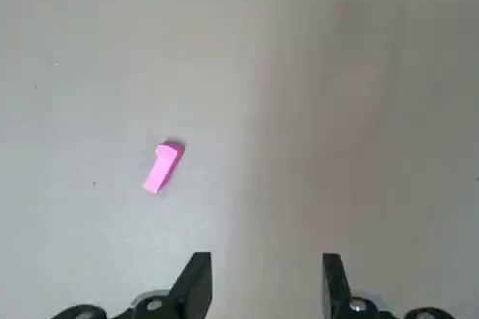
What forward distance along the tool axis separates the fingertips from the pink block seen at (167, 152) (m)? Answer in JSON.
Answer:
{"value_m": 0.123}
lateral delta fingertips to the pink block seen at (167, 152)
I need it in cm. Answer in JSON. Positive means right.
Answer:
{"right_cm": -8.2}
